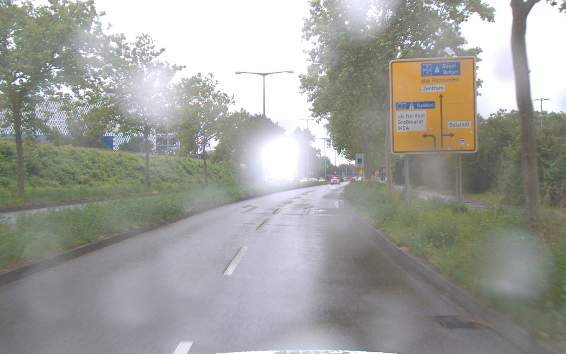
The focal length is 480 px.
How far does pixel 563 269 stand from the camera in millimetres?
4802

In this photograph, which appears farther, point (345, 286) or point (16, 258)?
point (345, 286)

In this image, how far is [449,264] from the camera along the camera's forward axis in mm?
6994

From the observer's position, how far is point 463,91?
1613 centimetres

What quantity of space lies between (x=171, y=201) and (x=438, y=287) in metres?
10.4

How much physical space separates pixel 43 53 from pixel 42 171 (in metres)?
35.2

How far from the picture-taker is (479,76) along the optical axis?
1538cm

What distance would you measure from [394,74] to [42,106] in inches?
789

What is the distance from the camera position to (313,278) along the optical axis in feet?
23.6

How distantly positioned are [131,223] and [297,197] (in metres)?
6.68

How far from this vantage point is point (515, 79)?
1549 centimetres

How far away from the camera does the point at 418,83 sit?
53.6ft

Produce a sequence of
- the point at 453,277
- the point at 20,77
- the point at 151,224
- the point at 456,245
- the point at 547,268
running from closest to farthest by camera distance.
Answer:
the point at 547,268 → the point at 453,277 → the point at 456,245 → the point at 151,224 → the point at 20,77

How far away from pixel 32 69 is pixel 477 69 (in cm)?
1665

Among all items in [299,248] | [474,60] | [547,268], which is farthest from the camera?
[474,60]

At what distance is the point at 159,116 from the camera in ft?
133

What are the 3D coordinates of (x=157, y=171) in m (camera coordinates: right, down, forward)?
(-20.54, -0.42, 75.20)

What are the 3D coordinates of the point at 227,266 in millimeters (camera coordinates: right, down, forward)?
(-993, 1449, 7809)

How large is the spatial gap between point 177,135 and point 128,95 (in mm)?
19031

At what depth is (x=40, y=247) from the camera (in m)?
7.69

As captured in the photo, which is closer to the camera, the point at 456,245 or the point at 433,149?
the point at 456,245

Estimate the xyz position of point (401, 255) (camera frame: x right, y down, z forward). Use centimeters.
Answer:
(222, 150, 929)

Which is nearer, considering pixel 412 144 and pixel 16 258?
pixel 16 258
